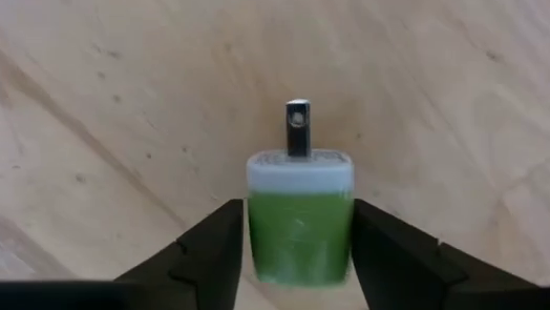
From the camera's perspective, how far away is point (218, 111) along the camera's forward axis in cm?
10.6

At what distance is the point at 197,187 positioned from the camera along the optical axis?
114 mm

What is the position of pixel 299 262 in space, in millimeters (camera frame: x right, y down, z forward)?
(7, 30, 96)

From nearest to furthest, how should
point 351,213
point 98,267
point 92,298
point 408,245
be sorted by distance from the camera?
point 92,298, point 408,245, point 351,213, point 98,267

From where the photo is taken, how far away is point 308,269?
96 millimetres

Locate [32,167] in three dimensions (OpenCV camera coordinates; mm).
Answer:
(-79, 4, 106)

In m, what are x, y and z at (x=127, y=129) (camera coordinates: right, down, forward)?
(-0.047, -0.008, 0.105)

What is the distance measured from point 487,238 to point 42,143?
0.159 m

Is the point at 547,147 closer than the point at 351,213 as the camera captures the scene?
No

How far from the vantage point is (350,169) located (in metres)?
0.094

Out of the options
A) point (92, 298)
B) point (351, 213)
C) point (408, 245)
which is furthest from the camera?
point (351, 213)

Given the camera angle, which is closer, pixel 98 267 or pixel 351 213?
pixel 351 213

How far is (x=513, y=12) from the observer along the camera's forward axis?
4.11 inches

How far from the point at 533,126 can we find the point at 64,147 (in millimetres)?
155

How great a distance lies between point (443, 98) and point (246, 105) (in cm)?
6.4

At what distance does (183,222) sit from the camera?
117 mm

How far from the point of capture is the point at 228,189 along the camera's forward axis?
0.115 meters

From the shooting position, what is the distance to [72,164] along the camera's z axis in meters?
0.107

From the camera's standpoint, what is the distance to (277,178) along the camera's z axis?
0.092 meters

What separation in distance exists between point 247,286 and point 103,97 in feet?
0.273

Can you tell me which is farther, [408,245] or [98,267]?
[98,267]

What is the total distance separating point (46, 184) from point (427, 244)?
114mm
